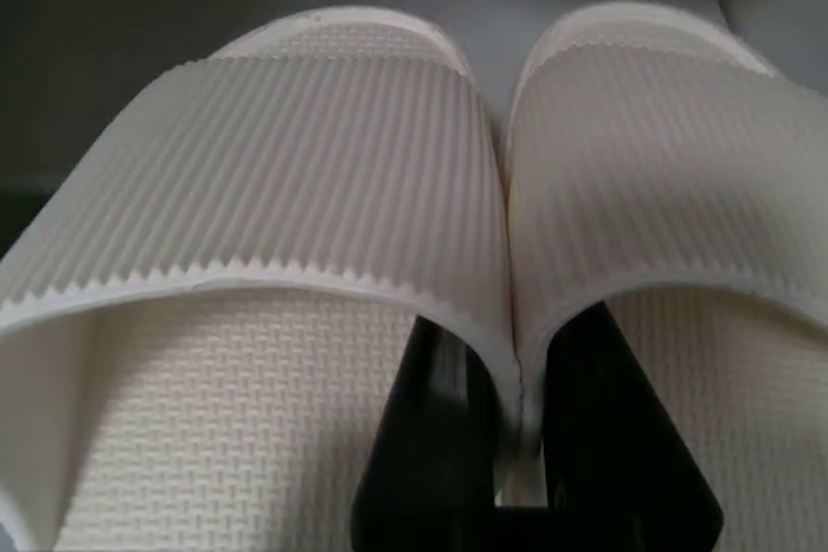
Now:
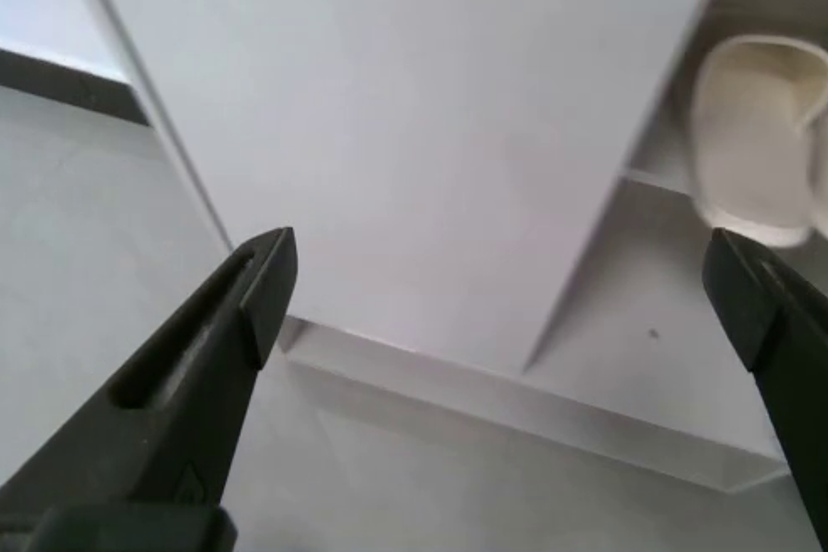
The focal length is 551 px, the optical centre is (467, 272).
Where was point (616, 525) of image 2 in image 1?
out of view
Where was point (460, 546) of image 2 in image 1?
out of view
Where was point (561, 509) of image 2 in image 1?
out of view
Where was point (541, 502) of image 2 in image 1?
out of view
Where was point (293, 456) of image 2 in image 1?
out of view
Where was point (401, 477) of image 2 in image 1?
out of view
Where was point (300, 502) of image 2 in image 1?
out of view
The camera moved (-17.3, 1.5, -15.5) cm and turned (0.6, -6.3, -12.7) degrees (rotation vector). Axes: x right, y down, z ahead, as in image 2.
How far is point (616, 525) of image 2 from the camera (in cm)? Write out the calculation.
Same point in image 1: out of view, so can't triangulate
Estimated depth ≈ 56.4 cm
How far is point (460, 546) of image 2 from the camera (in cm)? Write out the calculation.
Same point in image 1: out of view, so can't triangulate
Estimated depth ≈ 54.7 cm
